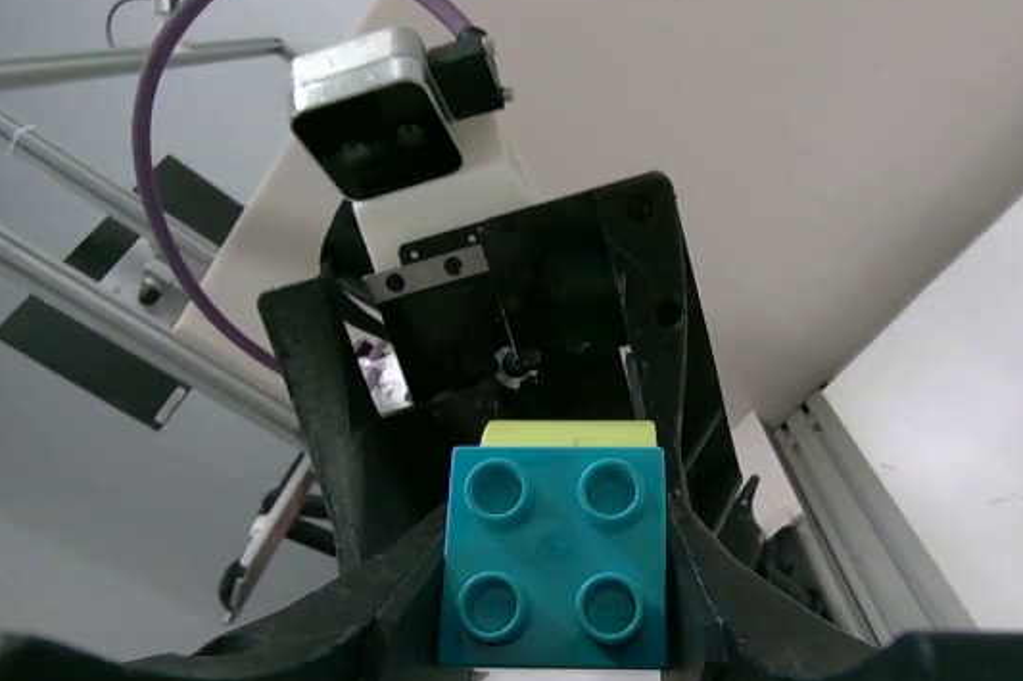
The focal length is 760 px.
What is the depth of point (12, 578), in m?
2.436
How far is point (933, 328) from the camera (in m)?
0.672
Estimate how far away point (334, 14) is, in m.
1.715
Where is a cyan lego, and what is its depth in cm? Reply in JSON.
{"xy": [553, 530], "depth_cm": 10.8}
